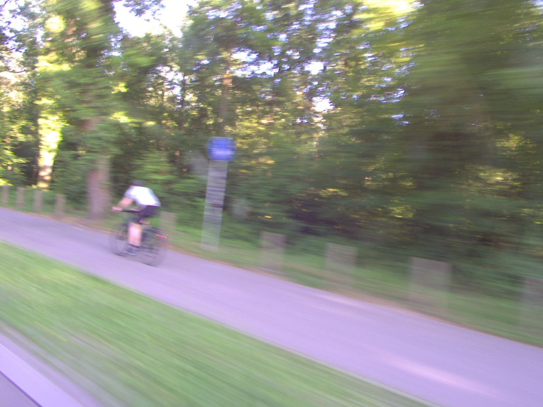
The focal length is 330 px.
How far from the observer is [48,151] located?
2266 cm

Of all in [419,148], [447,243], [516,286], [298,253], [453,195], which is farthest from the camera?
[298,253]

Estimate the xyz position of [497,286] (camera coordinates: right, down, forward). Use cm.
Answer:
(466, 165, 672)

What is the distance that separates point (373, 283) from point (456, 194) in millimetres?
2604

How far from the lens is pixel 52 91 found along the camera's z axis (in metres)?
10.3

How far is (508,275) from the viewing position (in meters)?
6.57

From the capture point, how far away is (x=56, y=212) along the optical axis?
14.6 meters

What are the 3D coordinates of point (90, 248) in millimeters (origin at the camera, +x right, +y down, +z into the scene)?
(-4204, 1023, 7892)

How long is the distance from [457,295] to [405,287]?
98 centimetres

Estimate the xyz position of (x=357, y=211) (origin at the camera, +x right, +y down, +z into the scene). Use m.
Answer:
(2.50, 0.22, 9.68)

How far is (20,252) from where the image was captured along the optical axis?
6.06 meters

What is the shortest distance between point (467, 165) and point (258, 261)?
18.3 ft

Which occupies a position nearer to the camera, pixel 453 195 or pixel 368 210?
pixel 453 195

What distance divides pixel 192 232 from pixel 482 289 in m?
8.61

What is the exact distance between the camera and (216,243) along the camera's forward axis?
10655 mm

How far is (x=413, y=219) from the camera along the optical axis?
846 cm

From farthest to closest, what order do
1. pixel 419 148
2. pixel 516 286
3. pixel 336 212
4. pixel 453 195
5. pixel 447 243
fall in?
pixel 336 212 > pixel 419 148 > pixel 447 243 > pixel 453 195 > pixel 516 286

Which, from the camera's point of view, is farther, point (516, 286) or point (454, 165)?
point (454, 165)

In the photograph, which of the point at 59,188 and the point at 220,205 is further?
the point at 220,205

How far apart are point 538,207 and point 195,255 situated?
304 inches

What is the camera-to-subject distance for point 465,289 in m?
7.02

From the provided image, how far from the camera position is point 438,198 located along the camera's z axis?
275 inches

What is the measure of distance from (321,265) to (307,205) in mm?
9955
